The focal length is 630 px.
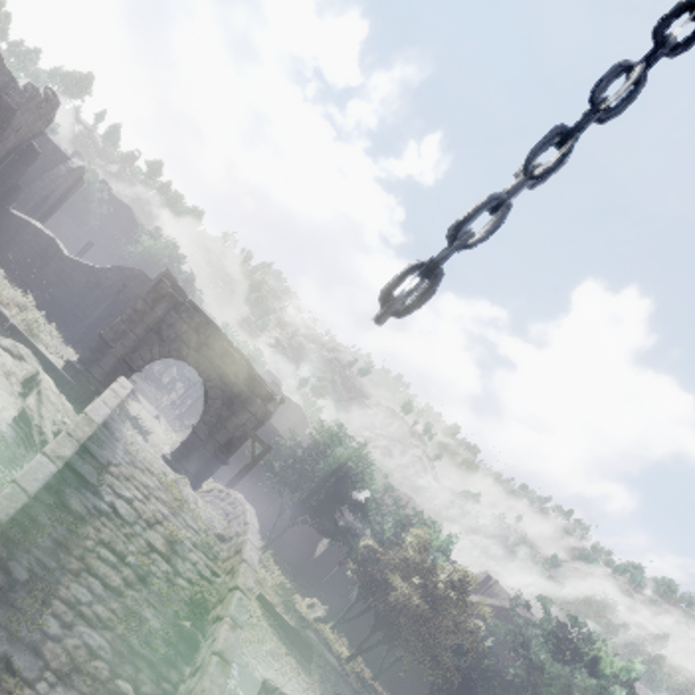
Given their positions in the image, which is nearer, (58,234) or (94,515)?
(94,515)

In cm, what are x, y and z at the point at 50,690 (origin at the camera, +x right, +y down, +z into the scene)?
(-351, 406, 661)

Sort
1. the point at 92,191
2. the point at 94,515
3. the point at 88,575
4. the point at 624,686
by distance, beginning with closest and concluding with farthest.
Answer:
1. the point at 88,575
2. the point at 94,515
3. the point at 624,686
4. the point at 92,191

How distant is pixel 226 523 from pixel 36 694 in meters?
6.60

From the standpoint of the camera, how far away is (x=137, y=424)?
28.8m

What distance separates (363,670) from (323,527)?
11.7 meters

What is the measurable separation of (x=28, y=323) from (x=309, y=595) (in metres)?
28.0

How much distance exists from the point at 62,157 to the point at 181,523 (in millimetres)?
40481

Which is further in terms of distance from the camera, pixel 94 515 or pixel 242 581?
pixel 242 581

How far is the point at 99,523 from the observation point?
9064 mm

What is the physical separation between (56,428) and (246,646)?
1135 cm

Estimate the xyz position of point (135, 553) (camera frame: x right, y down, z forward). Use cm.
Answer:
(-334, 325, 925)

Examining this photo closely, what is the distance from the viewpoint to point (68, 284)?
1380 inches

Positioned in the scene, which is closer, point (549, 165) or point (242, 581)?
point (549, 165)

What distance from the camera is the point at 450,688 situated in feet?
124

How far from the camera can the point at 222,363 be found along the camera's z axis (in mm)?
26896

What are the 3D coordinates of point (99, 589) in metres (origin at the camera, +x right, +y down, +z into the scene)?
(-3.51, 3.43, 8.20)

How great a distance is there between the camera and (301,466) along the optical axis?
121ft

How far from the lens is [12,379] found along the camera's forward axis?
20224 mm

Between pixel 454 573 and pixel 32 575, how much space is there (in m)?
28.2

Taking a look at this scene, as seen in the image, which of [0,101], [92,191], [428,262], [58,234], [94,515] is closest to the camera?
[428,262]

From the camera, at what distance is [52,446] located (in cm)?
837

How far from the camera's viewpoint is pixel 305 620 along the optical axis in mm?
31414
